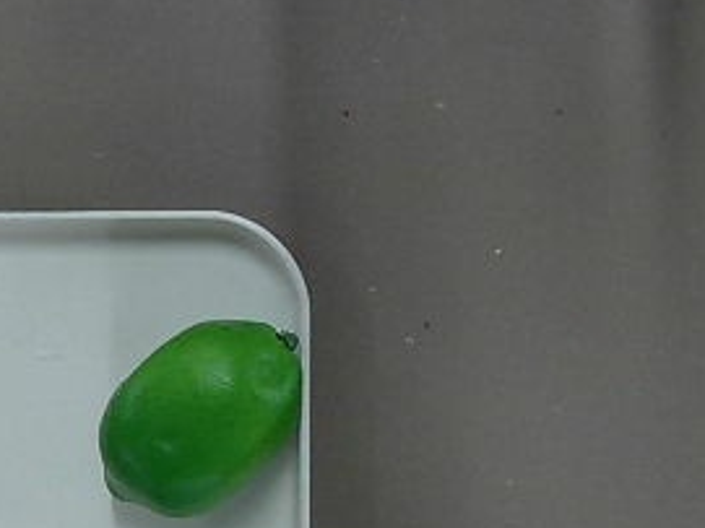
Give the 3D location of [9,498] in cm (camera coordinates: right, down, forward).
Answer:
(-11.7, 8.0, 40.5)

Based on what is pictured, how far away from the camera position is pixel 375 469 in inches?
15.86

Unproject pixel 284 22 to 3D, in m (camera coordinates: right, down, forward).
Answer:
(-0.023, -0.082, 0.406)

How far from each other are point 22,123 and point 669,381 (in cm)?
23.3

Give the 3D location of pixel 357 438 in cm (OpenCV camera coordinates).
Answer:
(0.1, 5.8, 40.3)

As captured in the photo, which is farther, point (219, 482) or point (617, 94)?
point (617, 94)

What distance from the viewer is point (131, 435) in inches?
14.07

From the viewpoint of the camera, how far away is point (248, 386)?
0.36 metres

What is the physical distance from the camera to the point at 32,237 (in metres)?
0.41

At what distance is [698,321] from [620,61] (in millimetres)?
88

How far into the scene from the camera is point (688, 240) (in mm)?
401

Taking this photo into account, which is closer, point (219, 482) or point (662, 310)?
point (219, 482)

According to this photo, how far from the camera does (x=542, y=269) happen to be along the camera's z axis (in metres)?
0.40

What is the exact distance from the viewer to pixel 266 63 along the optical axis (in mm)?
406

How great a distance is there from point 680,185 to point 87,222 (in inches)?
7.73

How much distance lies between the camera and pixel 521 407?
402mm

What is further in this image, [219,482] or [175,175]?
[175,175]

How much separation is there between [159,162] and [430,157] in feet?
0.30

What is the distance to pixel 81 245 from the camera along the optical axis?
1.328ft

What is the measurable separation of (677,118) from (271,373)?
15.7cm

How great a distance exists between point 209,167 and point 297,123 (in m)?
0.03
